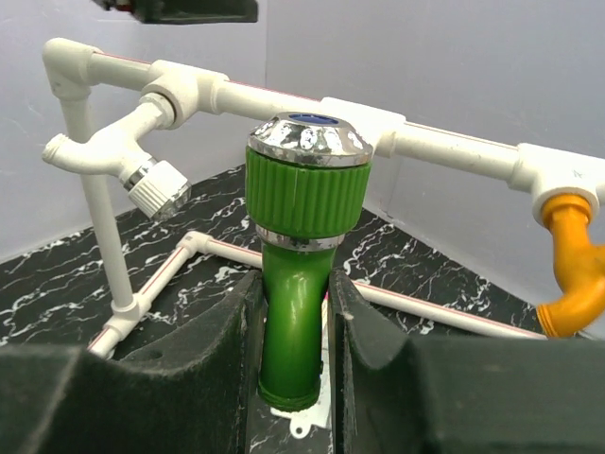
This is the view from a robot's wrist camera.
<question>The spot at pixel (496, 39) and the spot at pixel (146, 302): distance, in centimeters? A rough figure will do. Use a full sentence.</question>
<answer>The direct distance between the spot at pixel (496, 39) and the spot at pixel (146, 302) works out to 65 centimeters.</answer>
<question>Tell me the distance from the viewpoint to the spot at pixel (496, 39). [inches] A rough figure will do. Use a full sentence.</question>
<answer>From the lens, the spot at pixel (496, 39) is about 24 inches away.</answer>
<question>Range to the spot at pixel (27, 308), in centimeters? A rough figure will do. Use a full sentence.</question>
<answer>The spot at pixel (27, 308) has a depth from the camera of 61 centimeters.</answer>
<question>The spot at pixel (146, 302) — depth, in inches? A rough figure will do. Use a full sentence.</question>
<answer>Measured from the camera, the spot at pixel (146, 302) is 24 inches away.</answer>
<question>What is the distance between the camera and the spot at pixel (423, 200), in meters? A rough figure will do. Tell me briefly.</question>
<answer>The spot at pixel (423, 200) sits 0.80 meters from the camera.</answer>
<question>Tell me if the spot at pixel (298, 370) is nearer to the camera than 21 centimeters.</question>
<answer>yes</answer>
